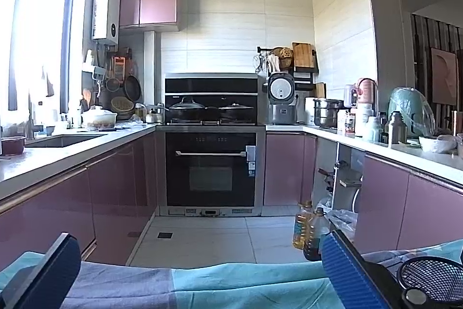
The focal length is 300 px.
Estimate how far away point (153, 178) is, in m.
2.49
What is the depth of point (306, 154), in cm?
243.3
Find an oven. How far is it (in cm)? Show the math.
Location: (214, 165)
Endpoints: (164, 170), (263, 171)
Span in pixels = sqrt((263 - 164)**2 + (171 - 170)**2) = 99 px
Real span ~ 84.6 cm
Depth = focal length * real span / span in pixels = 300 * 84.6 / 99 = 256.4 cm
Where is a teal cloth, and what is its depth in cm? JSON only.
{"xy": [228, 304], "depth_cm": 32.7}
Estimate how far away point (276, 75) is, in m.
2.77
